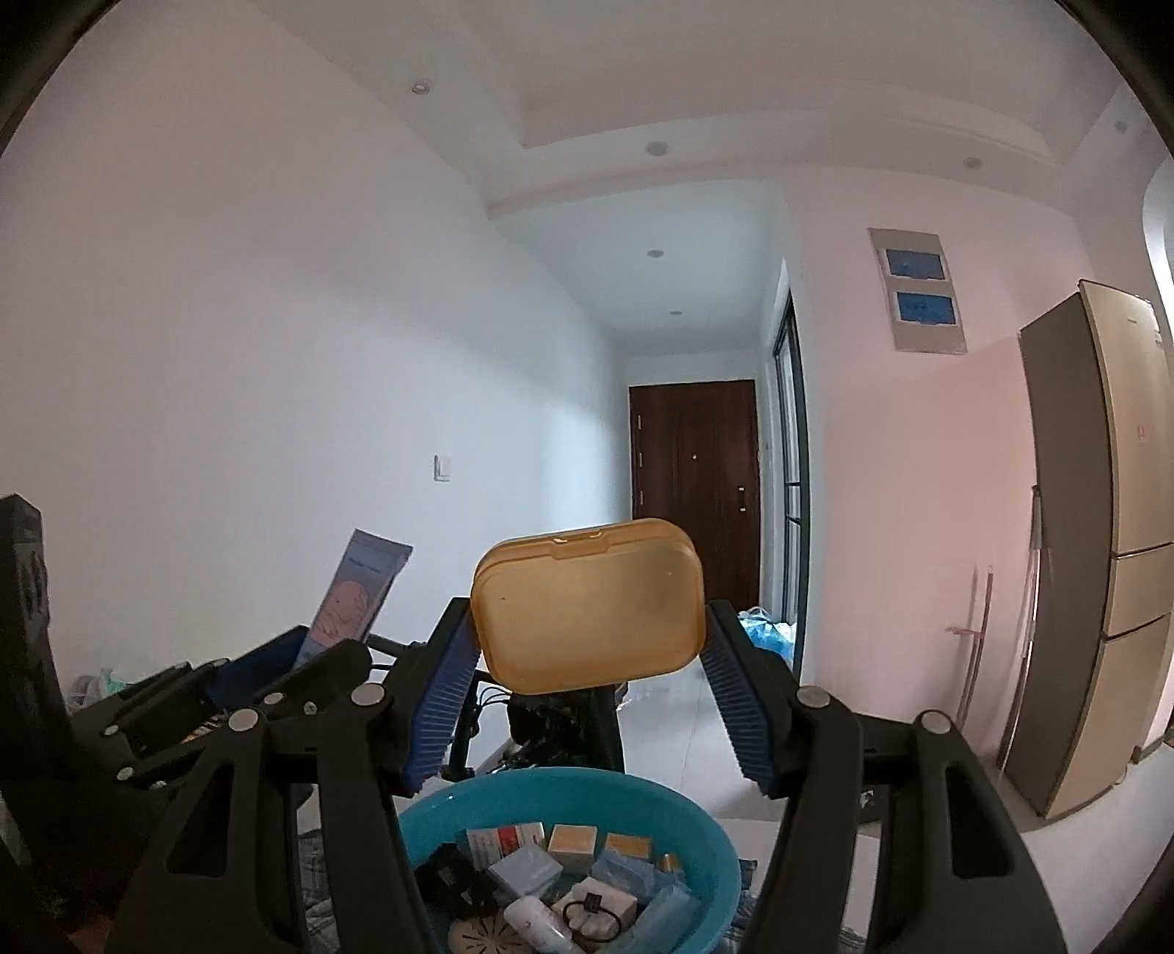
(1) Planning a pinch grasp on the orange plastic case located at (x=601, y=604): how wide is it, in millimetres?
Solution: Approx. 57 millimetres
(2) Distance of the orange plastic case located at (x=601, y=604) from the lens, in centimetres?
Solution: Approx. 10.6 centimetres
